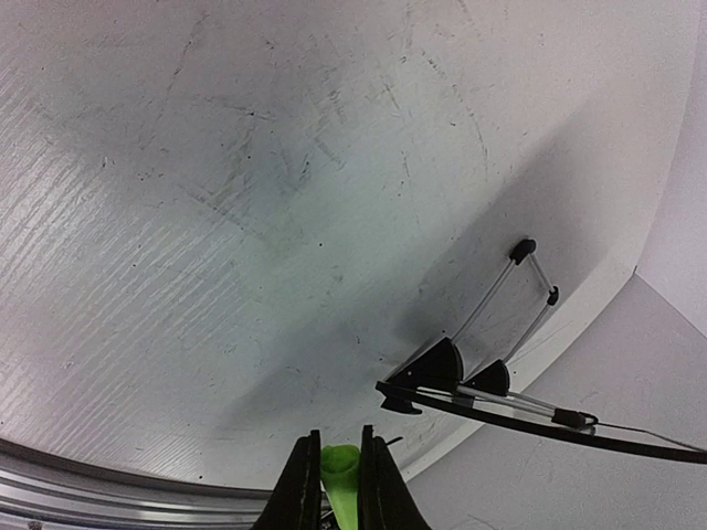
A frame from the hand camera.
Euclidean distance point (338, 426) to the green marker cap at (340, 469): 24.7 cm.
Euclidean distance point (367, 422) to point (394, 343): 11.9 cm.
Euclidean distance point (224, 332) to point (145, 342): 3.8 cm.
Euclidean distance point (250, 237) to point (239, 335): 5.5 cm.
